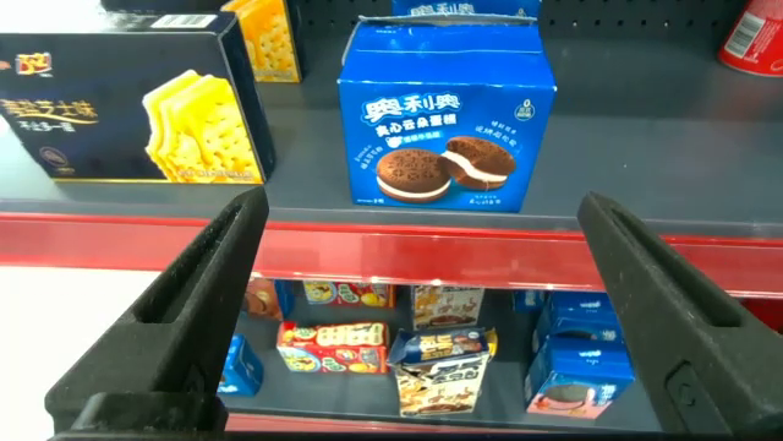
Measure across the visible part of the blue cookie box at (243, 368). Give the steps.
Actual size: about 7.4 cm
Edges: (236, 395), (250, 345)
Size in the image = sqrt((250 - 236)^2 + (395 - 345)^2) = 52 px
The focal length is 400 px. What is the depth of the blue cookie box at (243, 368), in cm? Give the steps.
Distance = focal length * actual size / size in the image = 400 * 7.4 / 52 = 56.9 cm
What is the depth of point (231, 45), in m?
0.228
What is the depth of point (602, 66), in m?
0.394
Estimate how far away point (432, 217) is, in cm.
25.6
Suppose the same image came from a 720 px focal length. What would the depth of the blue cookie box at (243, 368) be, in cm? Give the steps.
Distance = focal length * actual size / size in the image = 720 * 7.4 / 52 = 102.5 cm
